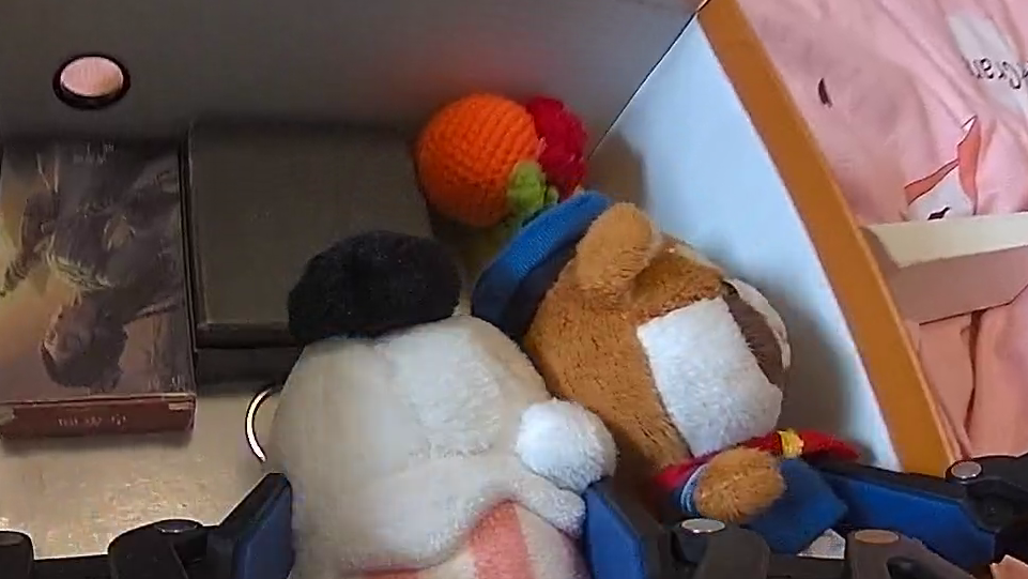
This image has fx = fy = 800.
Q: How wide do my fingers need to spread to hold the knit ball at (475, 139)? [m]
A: 0.030 metres
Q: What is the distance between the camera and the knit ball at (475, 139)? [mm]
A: 236 millimetres
